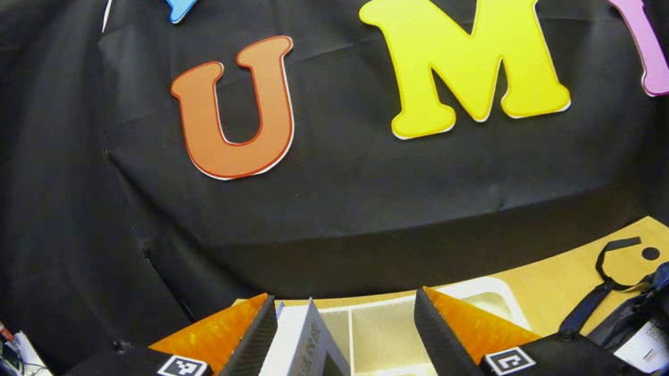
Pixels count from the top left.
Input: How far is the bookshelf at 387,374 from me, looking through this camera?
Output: 335 millimetres
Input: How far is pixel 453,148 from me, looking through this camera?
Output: 427 millimetres
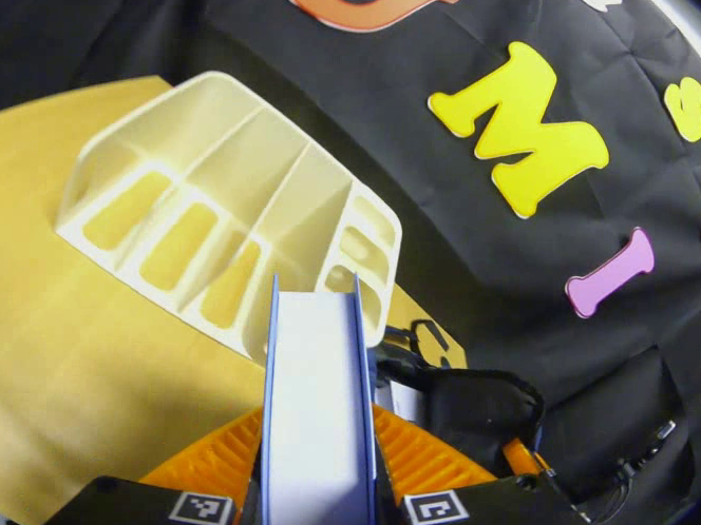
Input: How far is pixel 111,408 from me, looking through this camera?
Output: 181 millimetres
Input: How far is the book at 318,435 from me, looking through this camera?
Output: 99 millimetres
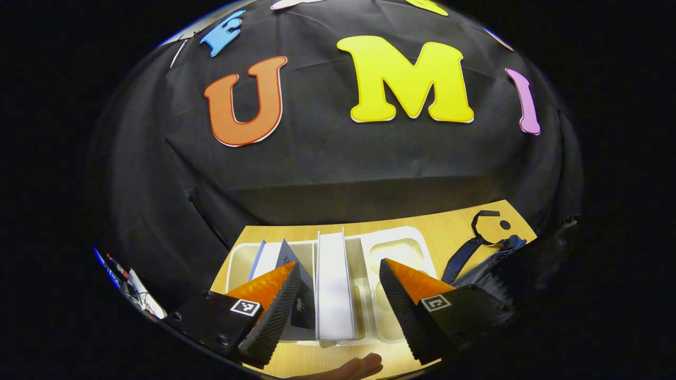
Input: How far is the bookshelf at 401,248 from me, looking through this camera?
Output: 241 millimetres
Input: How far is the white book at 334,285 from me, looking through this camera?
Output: 137 millimetres
